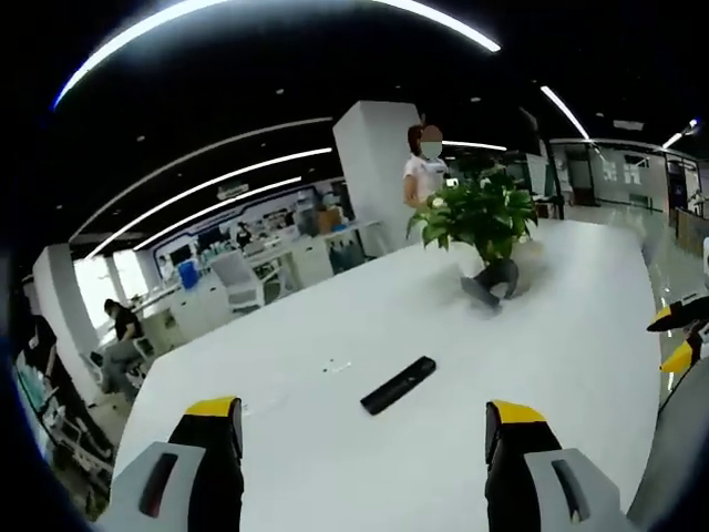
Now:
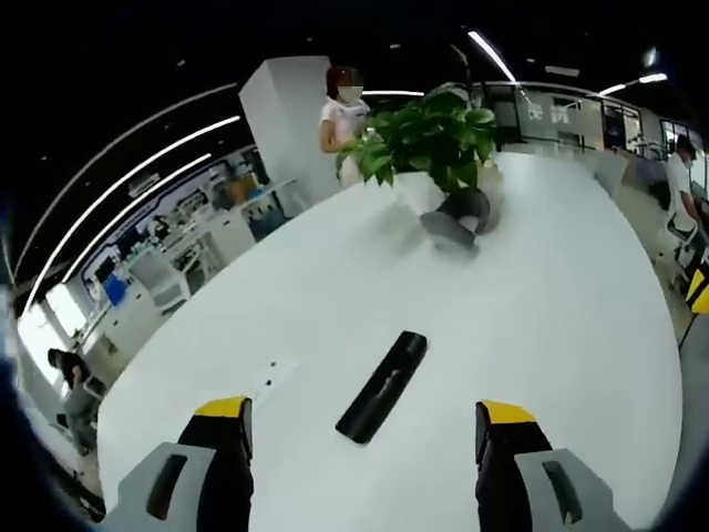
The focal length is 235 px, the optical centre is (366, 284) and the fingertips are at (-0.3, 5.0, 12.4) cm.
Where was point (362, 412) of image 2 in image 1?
[384, 395]
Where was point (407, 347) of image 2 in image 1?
[422, 366]
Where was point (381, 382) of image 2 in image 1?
[400, 381]
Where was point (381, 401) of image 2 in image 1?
[397, 392]
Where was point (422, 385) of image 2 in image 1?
[425, 390]
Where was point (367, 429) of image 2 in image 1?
[382, 405]
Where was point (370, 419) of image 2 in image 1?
[387, 400]
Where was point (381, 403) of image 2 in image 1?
[396, 393]
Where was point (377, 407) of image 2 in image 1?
[393, 394]
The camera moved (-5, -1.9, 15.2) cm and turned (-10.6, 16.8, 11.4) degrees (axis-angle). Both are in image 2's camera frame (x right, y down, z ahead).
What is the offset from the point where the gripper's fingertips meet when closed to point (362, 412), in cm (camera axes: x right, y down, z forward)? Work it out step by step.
In image 1: (384, 395)
Lens distortion: large, but it mostly cancels out here
Without the rotation = (384, 395) rotated by (10.6, -16.8, -11.4) degrees = (332, 348)
Parallax in y = 348 - 412 = -64 px
Pixels from centre = 348 - 284 = 64 px
Depth = (focal length * move down - pixels from centre * move ahead) / parallax = (235 * (-1.9) - 64 * 15.2) / (-64) = (-446.5 - 972.8) / (-64) = -1419.3 / (-64) = 22.2 cm
Right of the camera ~ -0.4 cm
Down from the camera ~ 13.6 cm
From the fingertips = (right, down, depth) - fingertips = (-0.4, 13.6, 22.2) - (-0.3, 5.0, 12.4) = (-0.1, 8.6, 9.8) cm
Is that point where the fingertips would close? no
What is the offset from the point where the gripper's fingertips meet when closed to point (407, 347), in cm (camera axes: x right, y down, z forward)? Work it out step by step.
In image 1: (422, 366)
Lens distortion: too large to triangulate
Depth ~ 27.8 cm
Right of the camera ~ 5.0 cm
Down from the camera ~ 7.8 cm
From the fingertips = (right, down, depth) - fingertips = (5.0, 7.8, 27.8) - (-0.3, 5.0, 12.4) = (5.3, 2.8, 15.4) cm
Is that point where the fingertips would close? no
